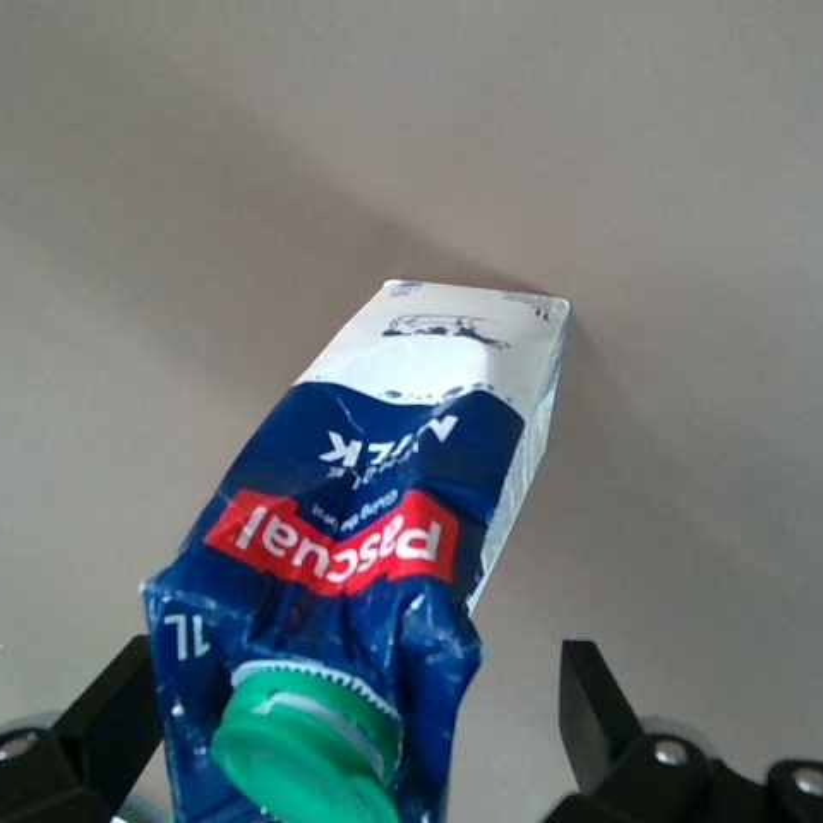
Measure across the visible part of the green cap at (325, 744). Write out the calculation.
Real span ≈ 3.0 cm
Endpoints: (211, 744), (398, 744)
Span in the image = 398 - 211 = 187 px
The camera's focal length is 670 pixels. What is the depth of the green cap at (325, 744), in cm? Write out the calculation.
Distance from the camera = focal length * real span / span in the image = 670 * 3.0 / 187 = 10.7 cm
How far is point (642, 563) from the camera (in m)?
0.30
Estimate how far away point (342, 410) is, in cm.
16.4
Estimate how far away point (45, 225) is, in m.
0.29
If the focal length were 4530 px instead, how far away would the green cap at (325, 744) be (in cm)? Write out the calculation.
Distance from the camera = focal length * real span / span in the image = 4530 * 3.0 / 187 = 72.7 cm
